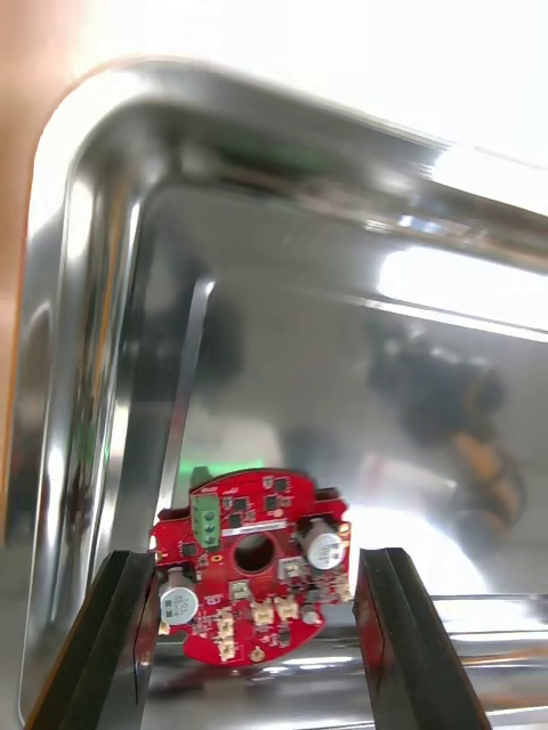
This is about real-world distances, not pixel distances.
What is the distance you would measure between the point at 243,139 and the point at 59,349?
8.7 cm

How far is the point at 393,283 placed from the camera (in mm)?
186

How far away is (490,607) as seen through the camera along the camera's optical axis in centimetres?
25.2

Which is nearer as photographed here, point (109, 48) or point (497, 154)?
point (109, 48)

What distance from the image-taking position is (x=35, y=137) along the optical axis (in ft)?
0.482

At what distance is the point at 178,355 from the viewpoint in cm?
17.4

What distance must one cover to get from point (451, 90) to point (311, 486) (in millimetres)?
171

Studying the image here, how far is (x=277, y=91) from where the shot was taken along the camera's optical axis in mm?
130

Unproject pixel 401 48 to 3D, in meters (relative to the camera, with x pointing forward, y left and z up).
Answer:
(0.163, -0.051, 0.113)

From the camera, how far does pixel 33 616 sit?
0.162m

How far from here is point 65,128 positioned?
119 mm

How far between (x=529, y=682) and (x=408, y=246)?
25.4 centimetres

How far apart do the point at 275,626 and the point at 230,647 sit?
0.071ft

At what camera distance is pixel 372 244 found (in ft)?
0.590

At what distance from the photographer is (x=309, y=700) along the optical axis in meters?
0.209

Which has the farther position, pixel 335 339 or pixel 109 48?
pixel 335 339

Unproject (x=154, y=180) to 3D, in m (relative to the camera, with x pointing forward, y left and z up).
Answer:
(0.154, 0.037, 0.060)

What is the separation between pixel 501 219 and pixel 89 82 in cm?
15.1

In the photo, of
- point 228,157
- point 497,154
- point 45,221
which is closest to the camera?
point 45,221

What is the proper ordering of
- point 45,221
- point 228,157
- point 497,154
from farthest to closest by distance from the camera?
1. point 497,154
2. point 228,157
3. point 45,221

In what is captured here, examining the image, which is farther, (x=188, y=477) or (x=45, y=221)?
(x=188, y=477)

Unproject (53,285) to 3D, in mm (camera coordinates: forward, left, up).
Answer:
(132, 62, 20)

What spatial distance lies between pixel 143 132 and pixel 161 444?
0.374ft
